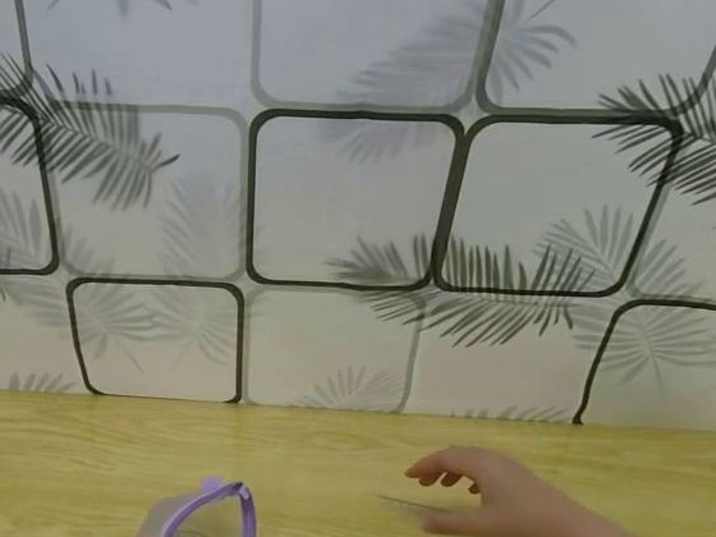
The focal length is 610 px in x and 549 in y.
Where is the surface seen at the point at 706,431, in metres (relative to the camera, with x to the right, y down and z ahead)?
(0.395, 0.212, 0.782)

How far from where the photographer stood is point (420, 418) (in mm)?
750

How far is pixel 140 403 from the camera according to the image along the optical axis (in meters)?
0.70

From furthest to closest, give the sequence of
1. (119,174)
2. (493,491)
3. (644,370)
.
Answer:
(644,370) → (119,174) → (493,491)

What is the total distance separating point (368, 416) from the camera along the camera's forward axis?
73.6cm

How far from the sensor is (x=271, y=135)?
1.871ft

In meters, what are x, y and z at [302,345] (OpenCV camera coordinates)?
(-0.062, 0.095, 0.682)

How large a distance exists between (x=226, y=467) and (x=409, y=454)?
202mm

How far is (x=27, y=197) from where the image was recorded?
56.4cm

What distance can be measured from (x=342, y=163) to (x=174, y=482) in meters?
0.39

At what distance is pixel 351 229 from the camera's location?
2.045 ft

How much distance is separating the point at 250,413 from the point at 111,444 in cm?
16.8

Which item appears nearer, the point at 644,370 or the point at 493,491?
the point at 493,491

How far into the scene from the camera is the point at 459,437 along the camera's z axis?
73.3 centimetres

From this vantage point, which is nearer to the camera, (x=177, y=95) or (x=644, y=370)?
(x=177, y=95)

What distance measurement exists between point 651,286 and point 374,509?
1.242ft

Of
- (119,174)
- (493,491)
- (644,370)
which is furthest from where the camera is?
(644,370)

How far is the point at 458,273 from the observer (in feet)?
2.17

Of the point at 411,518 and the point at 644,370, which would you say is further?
the point at 644,370

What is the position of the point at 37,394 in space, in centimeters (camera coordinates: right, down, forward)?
(-39.1, 17.1, 69.1)

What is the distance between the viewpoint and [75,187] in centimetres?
56.3

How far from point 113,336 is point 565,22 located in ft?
1.76

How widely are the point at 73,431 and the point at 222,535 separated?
238 millimetres
